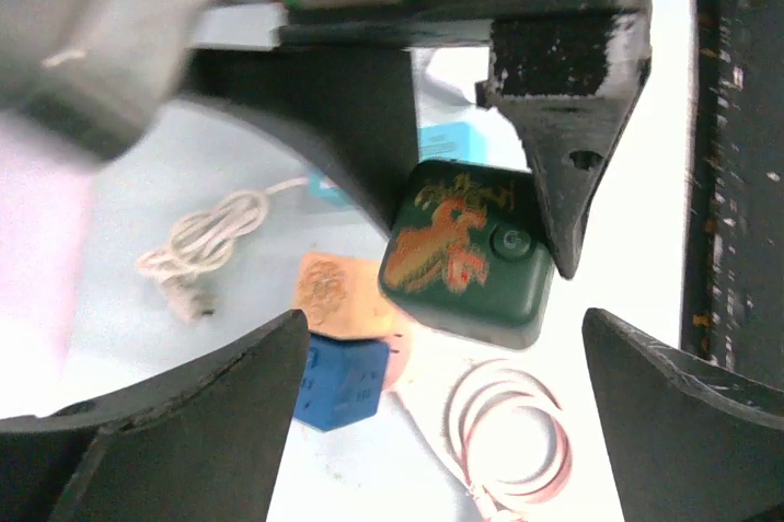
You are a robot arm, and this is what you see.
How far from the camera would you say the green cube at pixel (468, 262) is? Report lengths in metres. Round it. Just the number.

0.16

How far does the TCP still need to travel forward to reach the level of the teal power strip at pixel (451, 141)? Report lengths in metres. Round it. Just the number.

0.23

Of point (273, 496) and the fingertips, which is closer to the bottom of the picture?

point (273, 496)

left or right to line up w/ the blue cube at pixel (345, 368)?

left

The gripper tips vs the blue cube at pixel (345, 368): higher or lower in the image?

higher

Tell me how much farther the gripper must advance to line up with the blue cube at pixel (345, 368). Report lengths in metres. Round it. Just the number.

0.07

